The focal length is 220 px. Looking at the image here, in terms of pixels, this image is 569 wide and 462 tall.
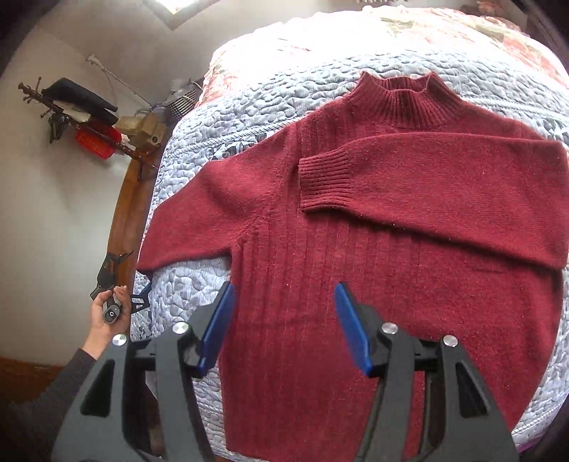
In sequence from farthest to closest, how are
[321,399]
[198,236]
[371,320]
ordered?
[198,236]
[321,399]
[371,320]

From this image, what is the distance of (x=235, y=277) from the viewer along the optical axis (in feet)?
0.853

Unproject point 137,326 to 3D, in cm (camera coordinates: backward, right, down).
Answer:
(-45.1, -39.7, 25.8)

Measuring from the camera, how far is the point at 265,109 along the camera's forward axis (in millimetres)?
330

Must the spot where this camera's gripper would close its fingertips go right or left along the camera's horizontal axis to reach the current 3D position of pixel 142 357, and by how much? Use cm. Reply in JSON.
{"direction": "left", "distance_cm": 5.9}

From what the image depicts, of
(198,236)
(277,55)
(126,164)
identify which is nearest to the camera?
(198,236)

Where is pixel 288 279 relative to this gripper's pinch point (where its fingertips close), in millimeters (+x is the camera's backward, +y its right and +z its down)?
(-115, 5, 18)

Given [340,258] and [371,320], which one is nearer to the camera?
[371,320]

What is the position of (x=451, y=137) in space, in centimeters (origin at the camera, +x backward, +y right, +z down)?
(-18.3, 20.2, -11.3)

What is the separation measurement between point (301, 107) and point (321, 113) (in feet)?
0.161

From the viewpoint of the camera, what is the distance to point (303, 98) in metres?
0.295

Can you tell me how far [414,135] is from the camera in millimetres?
206

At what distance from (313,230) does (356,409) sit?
8.82 inches

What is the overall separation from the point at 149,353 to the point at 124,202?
2.383 metres

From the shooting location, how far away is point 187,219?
0.327 meters

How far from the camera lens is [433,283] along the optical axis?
0.583ft

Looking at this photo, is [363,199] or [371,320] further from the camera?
[363,199]

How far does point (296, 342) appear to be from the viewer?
0.723 ft

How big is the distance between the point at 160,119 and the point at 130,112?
39.4cm

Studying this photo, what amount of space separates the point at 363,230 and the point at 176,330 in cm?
20.4

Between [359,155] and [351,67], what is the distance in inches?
6.81

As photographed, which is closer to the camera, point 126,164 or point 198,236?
point 198,236

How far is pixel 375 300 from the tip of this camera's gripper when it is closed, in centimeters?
12.2

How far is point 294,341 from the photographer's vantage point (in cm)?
22.2

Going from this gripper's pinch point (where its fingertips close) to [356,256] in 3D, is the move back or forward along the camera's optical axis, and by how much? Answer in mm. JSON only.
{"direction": "forward", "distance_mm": 95}

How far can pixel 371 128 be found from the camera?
0.240 metres

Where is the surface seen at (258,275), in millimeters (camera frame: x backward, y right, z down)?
(-256, -30, 53)
